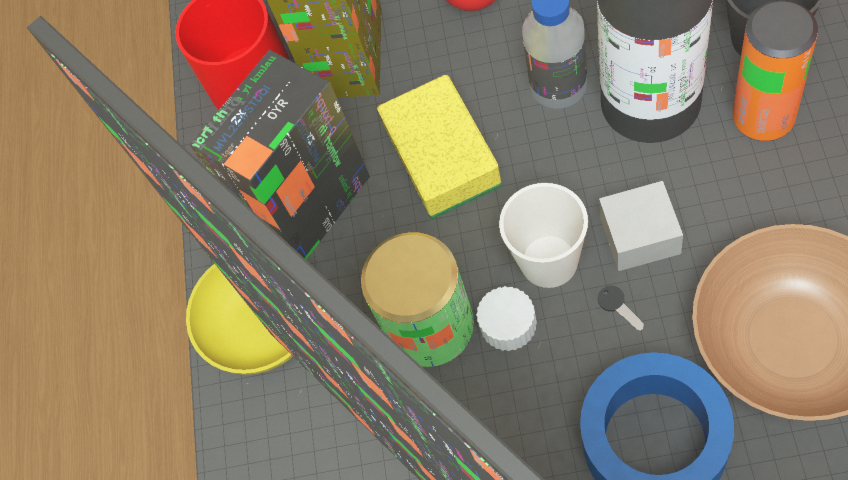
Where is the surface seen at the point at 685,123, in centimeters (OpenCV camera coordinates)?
(22.5, -10.0, 98.6)

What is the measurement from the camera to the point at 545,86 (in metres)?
1.00

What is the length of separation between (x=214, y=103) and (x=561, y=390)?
0.42m

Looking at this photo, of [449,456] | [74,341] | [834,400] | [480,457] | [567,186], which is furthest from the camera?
[74,341]

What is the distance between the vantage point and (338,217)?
101.6 cm

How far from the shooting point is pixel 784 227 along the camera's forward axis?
0.90 metres

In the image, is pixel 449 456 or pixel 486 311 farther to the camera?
pixel 486 311

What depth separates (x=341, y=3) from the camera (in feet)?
3.08

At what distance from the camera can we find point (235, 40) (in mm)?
1095

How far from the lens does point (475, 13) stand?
1.09 m

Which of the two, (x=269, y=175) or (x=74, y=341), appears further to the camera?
(x=74, y=341)

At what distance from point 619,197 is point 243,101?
12.35 inches

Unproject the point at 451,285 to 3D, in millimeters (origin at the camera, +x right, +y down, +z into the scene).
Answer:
(20, 34, 853)

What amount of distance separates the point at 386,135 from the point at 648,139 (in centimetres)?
23.5

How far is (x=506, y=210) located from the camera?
90.9 cm

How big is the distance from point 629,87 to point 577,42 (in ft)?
0.20

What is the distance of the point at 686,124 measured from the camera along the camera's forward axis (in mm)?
989
